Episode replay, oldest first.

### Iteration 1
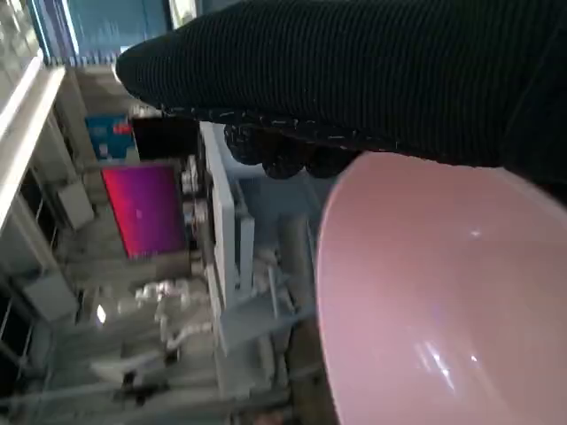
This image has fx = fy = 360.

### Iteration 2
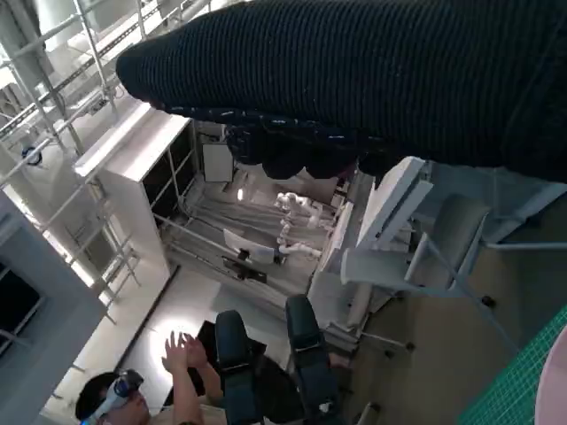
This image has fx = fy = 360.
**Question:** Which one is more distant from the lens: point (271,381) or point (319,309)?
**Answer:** In this photo, of point (271,381) and point (319,309), the more distant one is point (319,309).

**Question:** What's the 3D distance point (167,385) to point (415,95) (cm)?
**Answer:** The segment joining point (167,385) and point (415,95) has a length of 457.3 cm.

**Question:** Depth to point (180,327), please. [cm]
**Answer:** The estimated depth of point (180,327) from the camera is 438.0 cm.

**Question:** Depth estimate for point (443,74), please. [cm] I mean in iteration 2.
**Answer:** Point (443,74) is at a depth of 11.0 cm.

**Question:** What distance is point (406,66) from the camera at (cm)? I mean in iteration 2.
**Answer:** The distance between the lens and point (406,66) is 11.3 cm.

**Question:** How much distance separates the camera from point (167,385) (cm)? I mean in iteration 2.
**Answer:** Along the camera's viewing axis, point (167,385) is 400.1 cm out.

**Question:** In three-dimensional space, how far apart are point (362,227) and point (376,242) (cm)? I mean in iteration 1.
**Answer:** The distance separating point (362,227) and point (376,242) is roughly 1.3 cm.

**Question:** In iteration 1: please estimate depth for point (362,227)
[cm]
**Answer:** Point (362,227) is at a depth of 19.7 cm.

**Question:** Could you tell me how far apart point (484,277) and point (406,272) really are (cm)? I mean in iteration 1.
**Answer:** Between point (484,277) and point (406,272), the distance is 4.0 cm.

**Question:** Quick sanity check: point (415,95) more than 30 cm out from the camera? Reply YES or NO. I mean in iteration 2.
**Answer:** NO

